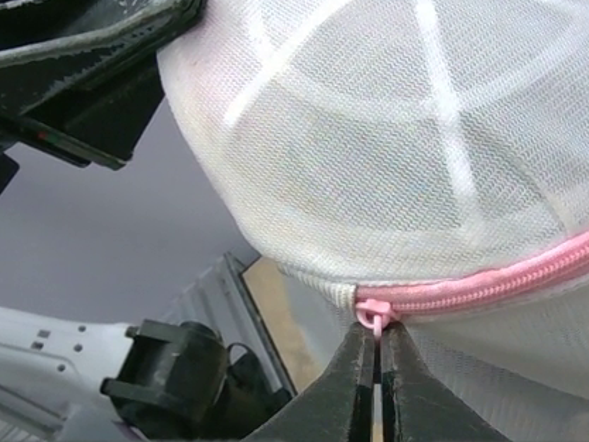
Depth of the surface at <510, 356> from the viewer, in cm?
around 14.1 cm

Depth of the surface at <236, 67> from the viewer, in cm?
around 15.9 cm

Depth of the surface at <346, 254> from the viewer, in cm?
around 13.9 cm

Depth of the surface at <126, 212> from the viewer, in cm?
around 74.6 cm

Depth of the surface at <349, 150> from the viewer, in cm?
around 14.1 cm

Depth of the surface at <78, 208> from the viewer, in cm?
around 72.8 cm

